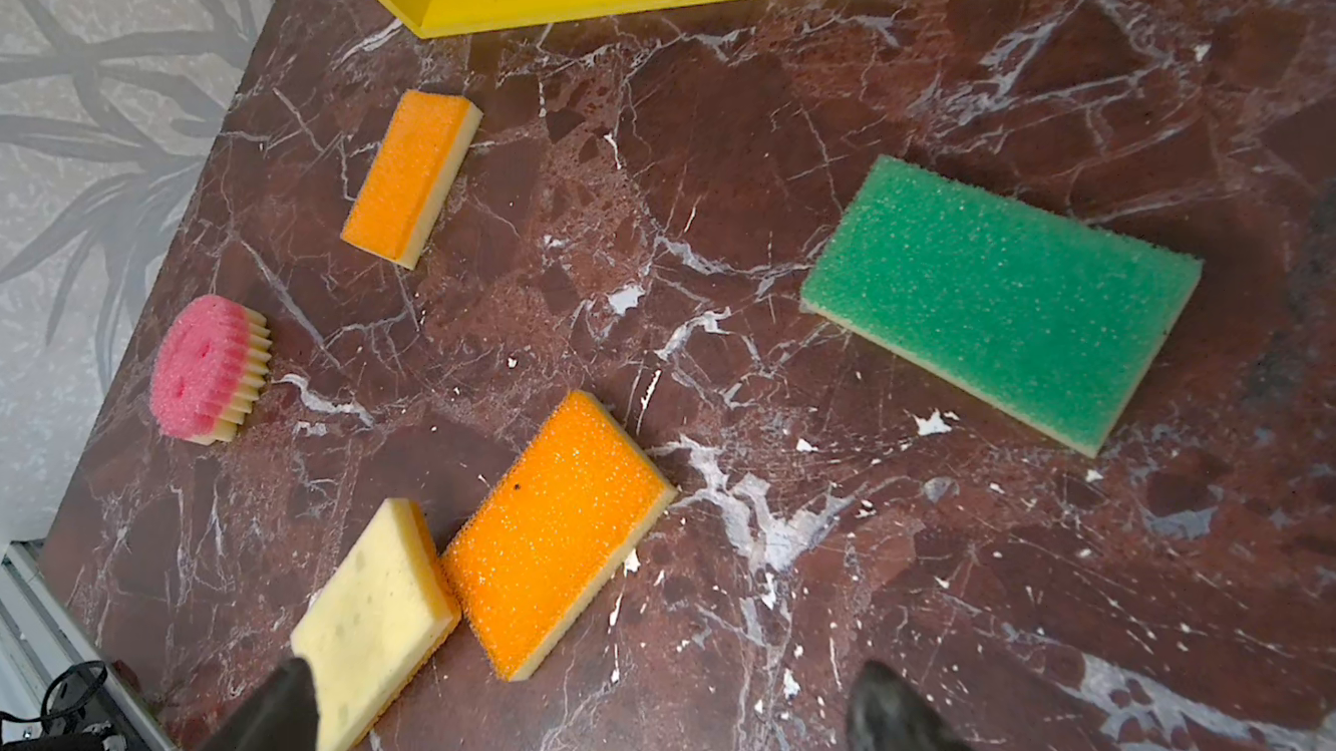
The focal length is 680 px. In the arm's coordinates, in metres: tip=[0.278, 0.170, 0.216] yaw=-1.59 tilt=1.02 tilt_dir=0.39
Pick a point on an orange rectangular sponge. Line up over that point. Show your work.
Orange rectangular sponge: at (568, 512)
Spot straight below the gripper: (880, 658)
Gap right in the image ≈ -0.126 m
Gap up in the image ≈ 0.056 m
Image right, in the arm's axes = (cos(yaw), sin(yaw)) = (cos(-1.59), sin(-1.59)) = (-0.019, -1.000)
Image up, in the arm's axes = (-sin(yaw), cos(yaw)) = (1.000, -0.019)
Move = gap right × image right + gap up × image up = -0.126 × (-0.019, -1.000) + 0.056 × (1.000, -0.019) = (0.058, 0.125) m
Goal = tip + move = (0.278, 0.170) + (0.058, 0.125) = (0.336, 0.295) m
Length of the move = √(0.058² + 0.125²) = 0.138 m
Lined up before the move (within 0.02 m)? 0.138 ≥ 0.02, so no
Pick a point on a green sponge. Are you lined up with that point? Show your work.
Green sponge: at (1029, 304)
Spot straight below the gripper: (880, 658)
Gap right in the image ≈ 0.074 m
Gap up in the image ≈ 0.109 m
Image right, in the arm's axes = (cos(yaw), sin(yaw)) = (cos(-1.59), sin(-1.59)) = (-0.019, -1.000)
Image up, in the arm's axes = (-sin(yaw), cos(yaw)) = (1.000, -0.019)
Move = gap right × image right + gap up × image up = 0.074 × (-0.019, -1.000) + 0.109 × (1.000, -0.019) = (0.108, -0.076) m
Goal = tip + move = (0.278, 0.170) + (0.108, -0.076) = (0.386, 0.094) m
Length of the move = √(0.108² + (-0.076)²) = 0.132 m
Lined up (within 0.02 m)? 0.132 ≥ 0.02, so no
